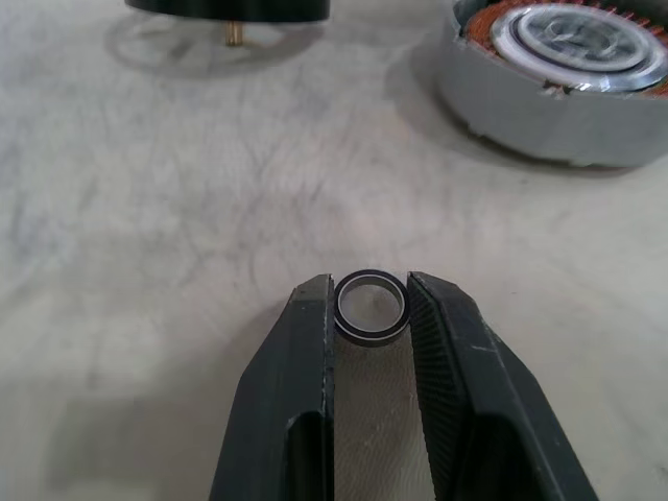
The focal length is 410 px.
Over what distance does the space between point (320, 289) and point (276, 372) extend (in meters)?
0.029

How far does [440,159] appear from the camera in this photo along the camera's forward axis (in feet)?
0.457

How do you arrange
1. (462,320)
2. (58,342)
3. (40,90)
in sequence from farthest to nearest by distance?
(40,90) → (58,342) → (462,320)

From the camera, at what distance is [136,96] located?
0.511 ft

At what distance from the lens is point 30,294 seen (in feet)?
0.352

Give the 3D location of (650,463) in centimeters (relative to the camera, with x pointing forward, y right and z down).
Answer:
(8.6, 6.8, 4.4)

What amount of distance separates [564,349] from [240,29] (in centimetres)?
17.2

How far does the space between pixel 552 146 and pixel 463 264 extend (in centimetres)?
5.3

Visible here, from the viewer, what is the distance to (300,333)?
2.98 inches

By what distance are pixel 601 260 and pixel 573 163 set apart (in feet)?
0.120

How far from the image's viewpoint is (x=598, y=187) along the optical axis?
0.432ft

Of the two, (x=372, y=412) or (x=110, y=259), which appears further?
(x=110, y=259)

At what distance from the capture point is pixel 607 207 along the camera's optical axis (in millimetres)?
127

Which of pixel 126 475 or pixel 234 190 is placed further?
pixel 234 190

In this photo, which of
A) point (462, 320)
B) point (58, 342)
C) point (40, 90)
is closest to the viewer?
point (462, 320)

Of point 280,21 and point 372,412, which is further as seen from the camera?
point 280,21

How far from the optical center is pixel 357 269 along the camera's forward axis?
0.114 metres

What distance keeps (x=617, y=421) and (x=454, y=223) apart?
6.3 centimetres

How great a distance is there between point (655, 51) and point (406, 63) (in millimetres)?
89

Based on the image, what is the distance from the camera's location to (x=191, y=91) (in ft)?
0.520

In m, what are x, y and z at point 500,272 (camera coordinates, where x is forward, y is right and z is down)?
(0.114, 0.047, 0.005)

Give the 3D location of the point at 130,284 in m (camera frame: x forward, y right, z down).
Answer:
(0.110, -0.052, 0.008)

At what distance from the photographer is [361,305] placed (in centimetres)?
10.6
